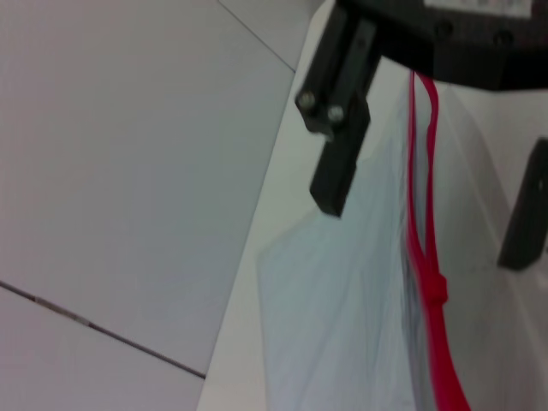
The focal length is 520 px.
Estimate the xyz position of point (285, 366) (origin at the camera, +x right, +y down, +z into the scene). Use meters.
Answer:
(0.013, 0.120, 0.393)

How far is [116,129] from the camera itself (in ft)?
1.538

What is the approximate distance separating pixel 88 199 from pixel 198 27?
24.9 centimetres

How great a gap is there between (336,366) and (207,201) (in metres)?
0.233

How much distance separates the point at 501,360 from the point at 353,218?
18.1cm

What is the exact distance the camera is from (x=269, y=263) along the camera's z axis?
492 millimetres

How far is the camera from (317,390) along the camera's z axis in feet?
1.160

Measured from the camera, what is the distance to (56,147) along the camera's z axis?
42.5 cm

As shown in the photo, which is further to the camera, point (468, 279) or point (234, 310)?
point (234, 310)

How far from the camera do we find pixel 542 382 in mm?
242

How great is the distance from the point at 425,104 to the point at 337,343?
0.680 ft

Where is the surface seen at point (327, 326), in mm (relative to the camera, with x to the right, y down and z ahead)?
(43, 87, 380)

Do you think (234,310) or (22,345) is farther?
(234,310)

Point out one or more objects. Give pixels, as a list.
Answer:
- small red slider (437, 287)

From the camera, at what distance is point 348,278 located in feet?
1.279

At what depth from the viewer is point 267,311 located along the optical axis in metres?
0.451

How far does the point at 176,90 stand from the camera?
0.532 m

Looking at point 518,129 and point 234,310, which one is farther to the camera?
point 234,310
